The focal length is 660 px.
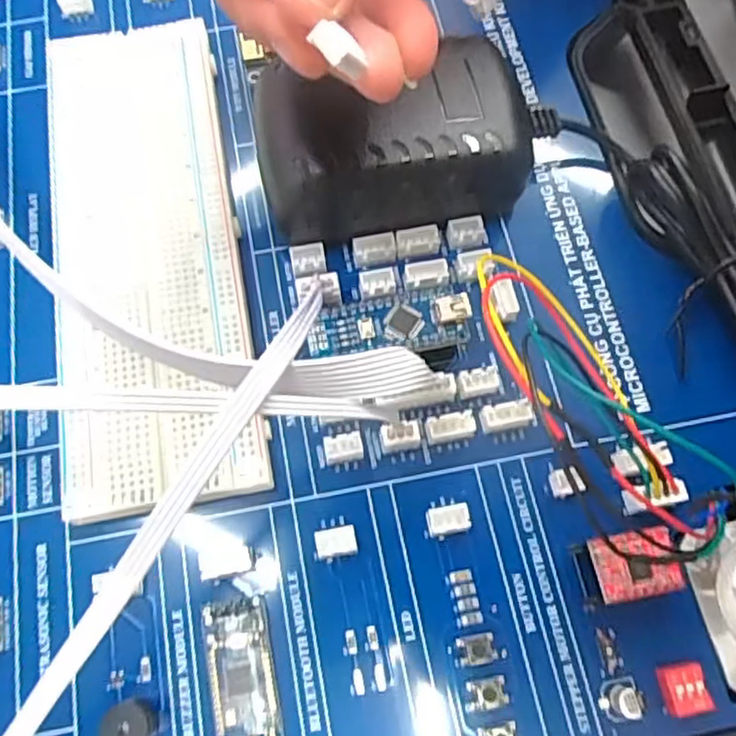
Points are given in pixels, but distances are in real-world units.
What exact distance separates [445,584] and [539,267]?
0.331 ft

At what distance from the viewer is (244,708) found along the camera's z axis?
0.160 m

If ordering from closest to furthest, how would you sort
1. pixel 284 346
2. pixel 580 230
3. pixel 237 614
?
pixel 284 346 → pixel 237 614 → pixel 580 230

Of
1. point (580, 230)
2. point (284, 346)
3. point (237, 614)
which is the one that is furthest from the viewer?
point (580, 230)

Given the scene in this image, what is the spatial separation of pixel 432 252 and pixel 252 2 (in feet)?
0.304

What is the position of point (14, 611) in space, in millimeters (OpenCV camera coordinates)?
(-92, 63, 169)

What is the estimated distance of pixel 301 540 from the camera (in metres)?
0.178

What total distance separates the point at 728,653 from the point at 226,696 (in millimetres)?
127

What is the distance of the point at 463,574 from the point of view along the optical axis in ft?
0.579

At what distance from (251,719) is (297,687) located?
0.013 m

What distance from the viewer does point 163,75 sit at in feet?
0.718

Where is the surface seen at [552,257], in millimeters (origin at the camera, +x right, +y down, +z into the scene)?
(58, -35, 209)

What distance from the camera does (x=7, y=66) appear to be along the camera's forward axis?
0.760ft

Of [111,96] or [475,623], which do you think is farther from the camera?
[111,96]

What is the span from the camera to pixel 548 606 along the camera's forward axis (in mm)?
173

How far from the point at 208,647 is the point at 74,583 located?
0.040 metres

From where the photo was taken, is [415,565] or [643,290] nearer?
[415,565]

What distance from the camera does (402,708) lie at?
16.4 cm

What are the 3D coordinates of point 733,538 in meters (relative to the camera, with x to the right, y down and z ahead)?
(0.098, 0.046, 0.179)

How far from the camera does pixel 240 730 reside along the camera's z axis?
0.519 feet

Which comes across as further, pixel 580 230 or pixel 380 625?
pixel 580 230

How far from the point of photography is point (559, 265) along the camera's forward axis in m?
0.208

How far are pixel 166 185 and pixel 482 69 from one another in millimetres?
103
